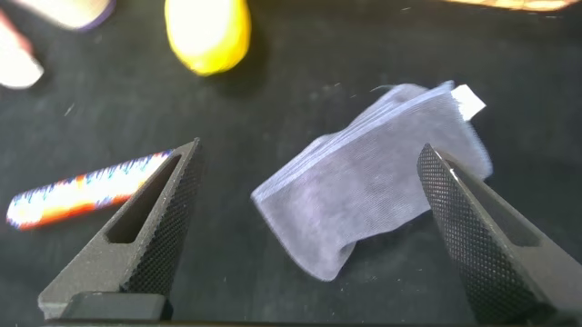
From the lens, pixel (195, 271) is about 0.26 meters away.
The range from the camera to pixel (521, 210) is 0.23 meters.
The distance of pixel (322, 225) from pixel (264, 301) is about 0.09 meters.
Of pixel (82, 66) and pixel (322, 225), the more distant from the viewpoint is pixel (82, 66).
